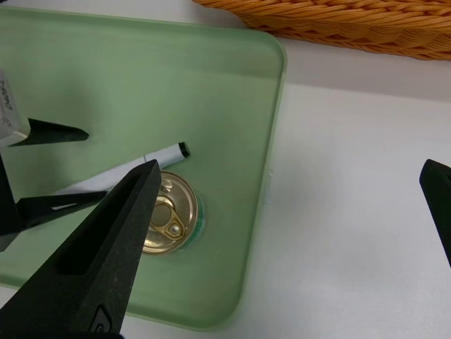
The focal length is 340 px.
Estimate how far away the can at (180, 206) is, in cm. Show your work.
Physical size ≈ 5.5 cm
Opposite edges: (170, 252), (187, 182)
Size in the image = √((187 - 170)² + (252 - 182)²) = 72 px
Distance from the camera = focal length × physical size / size in the image = 340 × 5.5 / 72 = 26.0 cm
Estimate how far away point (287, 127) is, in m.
0.31
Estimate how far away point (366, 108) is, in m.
0.31
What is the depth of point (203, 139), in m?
0.31
